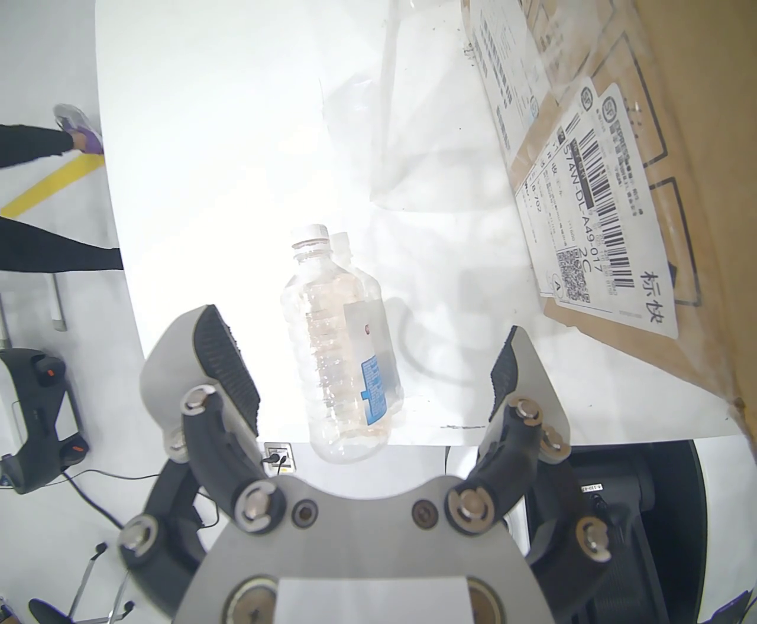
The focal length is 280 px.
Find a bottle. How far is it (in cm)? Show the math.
Position in the image: (324, 306)
Endpoints: (294, 351), (370, 335)
Apparent size = sqrt((370 - 294)**2 + (351 - 335)**2) = 78 px
Physical size ~ 5.2 cm
Distance = focal length * physical size / apparent size = 280 * 5.2 / 78 = 18.7 cm
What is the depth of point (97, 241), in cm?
117.4
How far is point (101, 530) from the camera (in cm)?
138.2
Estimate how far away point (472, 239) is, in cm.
22.8
